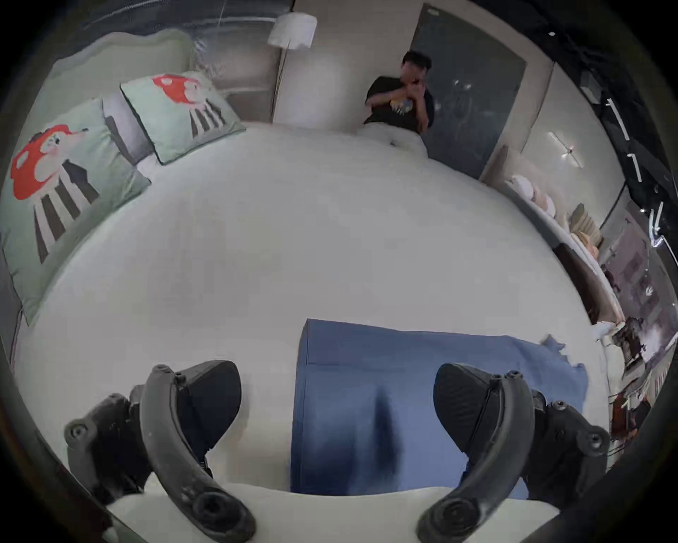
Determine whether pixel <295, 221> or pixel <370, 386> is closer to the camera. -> pixel <370, 386>
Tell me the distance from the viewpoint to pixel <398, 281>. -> 0.239 m
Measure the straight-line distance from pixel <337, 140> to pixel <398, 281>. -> 0.669 m
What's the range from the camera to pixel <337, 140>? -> 0.665 m
